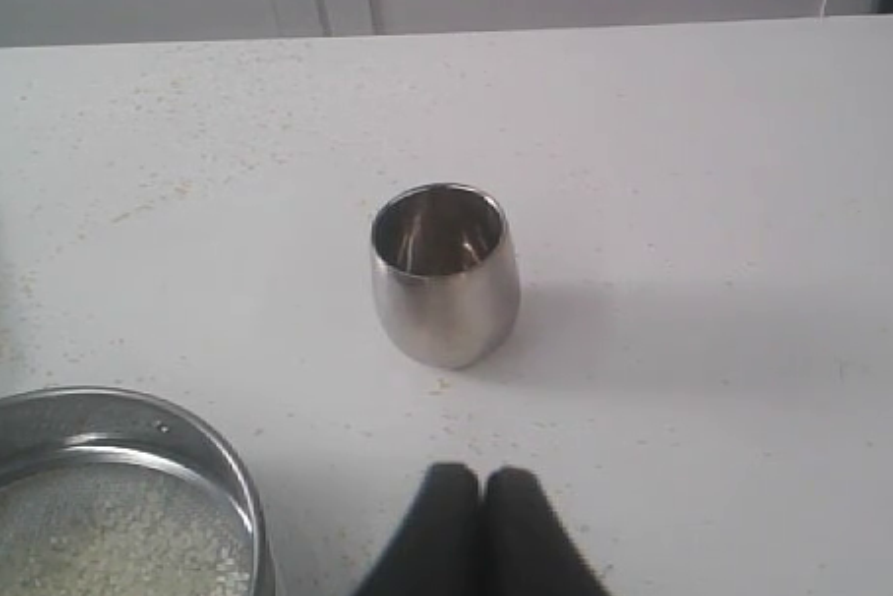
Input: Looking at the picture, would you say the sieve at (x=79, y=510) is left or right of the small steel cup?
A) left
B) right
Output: A
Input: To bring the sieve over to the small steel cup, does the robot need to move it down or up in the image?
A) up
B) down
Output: A
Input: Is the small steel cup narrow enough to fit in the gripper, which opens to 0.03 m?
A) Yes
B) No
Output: B
